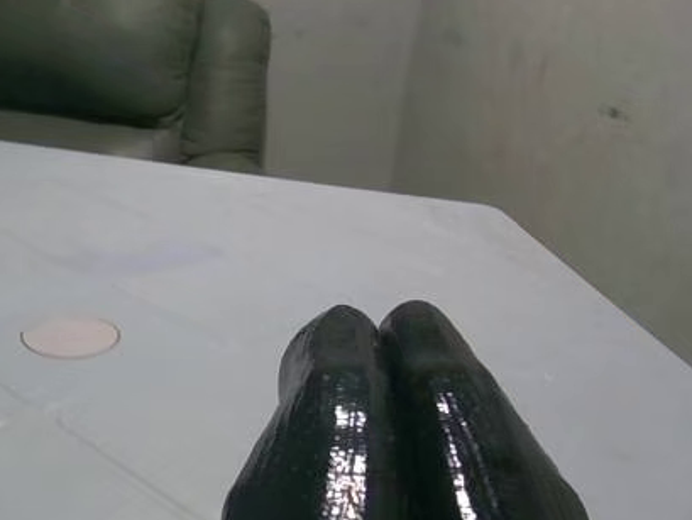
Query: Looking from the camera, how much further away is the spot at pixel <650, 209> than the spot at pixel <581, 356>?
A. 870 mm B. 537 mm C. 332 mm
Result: C.
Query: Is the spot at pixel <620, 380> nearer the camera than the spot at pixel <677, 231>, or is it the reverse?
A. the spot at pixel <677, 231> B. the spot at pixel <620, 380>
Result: B.
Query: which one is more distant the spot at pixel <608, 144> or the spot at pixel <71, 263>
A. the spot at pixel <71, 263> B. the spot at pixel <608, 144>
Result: B.
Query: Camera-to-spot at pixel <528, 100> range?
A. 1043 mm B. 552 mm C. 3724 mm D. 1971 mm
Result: A.
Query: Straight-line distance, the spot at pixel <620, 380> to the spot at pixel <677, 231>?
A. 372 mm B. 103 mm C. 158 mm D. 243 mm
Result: A.
